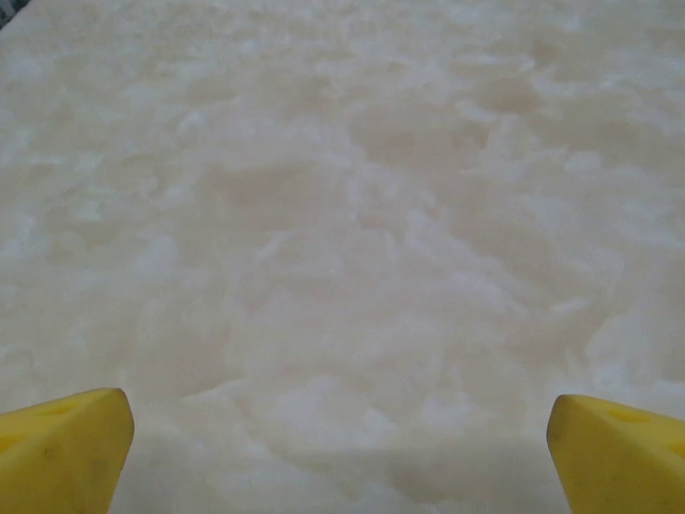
From the camera's point of view, which is nearer: pixel (543, 332) or pixel (227, 18)? pixel (543, 332)
Please determine how far apart pixel (543, 332) and pixel (683, 318) are. In cm, please. 5
Need depth of pixel (466, 284) from the camera. In cm, please. 16
Is the gap between the camera and pixel (487, 290) smaller than 28 centimeters? Yep
dist pixel (487, 290) to pixel (665, 386) (cm)? 6
If you measured straight from pixel (466, 284) to pixel (227, 18) with a ruler, what would you get (cm)? 27
Find out if pixel (589, 392) is farther than 30 centimeters from the camera Nope
